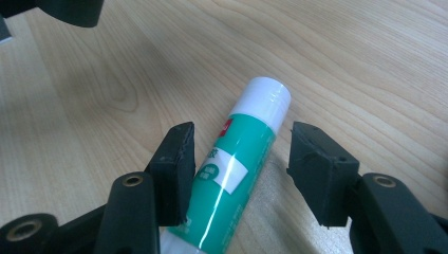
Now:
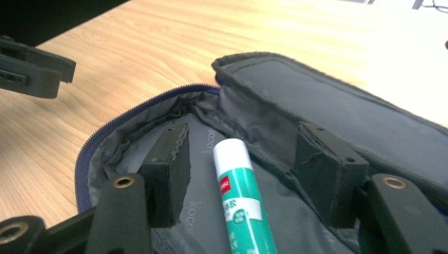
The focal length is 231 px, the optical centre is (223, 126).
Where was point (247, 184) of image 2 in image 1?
moved
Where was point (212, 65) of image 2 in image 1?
out of view
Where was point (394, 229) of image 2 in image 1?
on the gripper
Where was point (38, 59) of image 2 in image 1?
out of view
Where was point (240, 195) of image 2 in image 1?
moved
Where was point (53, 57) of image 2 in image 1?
out of view
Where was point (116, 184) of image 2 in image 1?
on the gripper
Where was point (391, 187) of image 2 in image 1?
on the gripper
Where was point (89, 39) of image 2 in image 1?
out of view
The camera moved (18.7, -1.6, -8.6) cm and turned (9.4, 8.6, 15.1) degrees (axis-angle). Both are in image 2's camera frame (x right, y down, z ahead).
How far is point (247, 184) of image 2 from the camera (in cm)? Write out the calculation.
Match in image 1: it moved, so can't triangulate
Depth by eye ~ 14.5 cm
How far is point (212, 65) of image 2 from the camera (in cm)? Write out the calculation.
Match in image 1: out of view, so can't triangulate
Depth by eye ~ 21.8 cm
